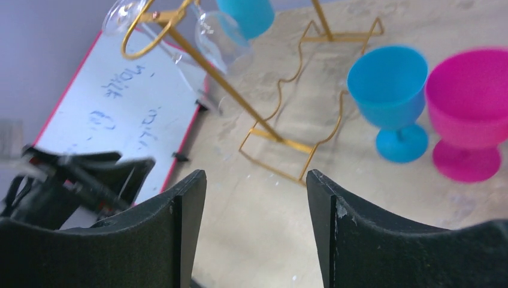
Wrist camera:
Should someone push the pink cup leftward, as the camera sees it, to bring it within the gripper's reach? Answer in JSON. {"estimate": "yes"}
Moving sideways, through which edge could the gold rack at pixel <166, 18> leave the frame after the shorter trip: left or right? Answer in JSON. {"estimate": "left"}
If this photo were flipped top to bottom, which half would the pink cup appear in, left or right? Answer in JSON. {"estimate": "right"}
